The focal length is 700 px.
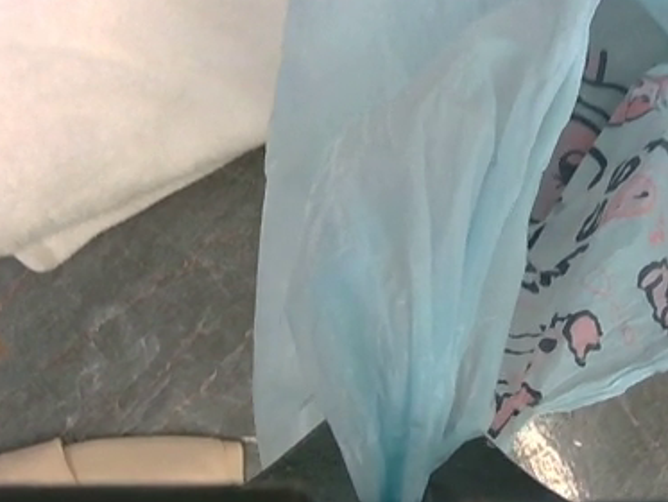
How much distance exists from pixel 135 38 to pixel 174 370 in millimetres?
169

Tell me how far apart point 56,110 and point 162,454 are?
17.6 centimetres

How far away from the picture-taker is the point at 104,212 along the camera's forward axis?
14.71 inches

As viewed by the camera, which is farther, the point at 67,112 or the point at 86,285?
the point at 86,285

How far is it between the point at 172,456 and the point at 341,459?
0.289 metres

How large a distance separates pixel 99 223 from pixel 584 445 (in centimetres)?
29.0

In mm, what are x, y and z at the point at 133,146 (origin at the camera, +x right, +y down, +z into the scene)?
(-98, -51, 358)

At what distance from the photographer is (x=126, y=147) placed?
35.7 cm

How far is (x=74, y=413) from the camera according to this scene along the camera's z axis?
0.371 metres

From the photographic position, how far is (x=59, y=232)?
371mm

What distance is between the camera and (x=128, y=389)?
375 millimetres

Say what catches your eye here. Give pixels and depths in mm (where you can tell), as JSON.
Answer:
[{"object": "folded white cloth", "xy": [58, 43], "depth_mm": 358}, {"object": "bag", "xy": [539, 113]}]

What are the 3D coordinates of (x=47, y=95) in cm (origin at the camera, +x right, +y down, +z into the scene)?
(-13.6, -7.4, 35.3)

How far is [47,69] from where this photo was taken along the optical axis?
0.355 m

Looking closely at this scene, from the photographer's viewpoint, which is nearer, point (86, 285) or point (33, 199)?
point (33, 199)

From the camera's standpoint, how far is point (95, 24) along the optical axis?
1.185ft

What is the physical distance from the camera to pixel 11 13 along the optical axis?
0.360m
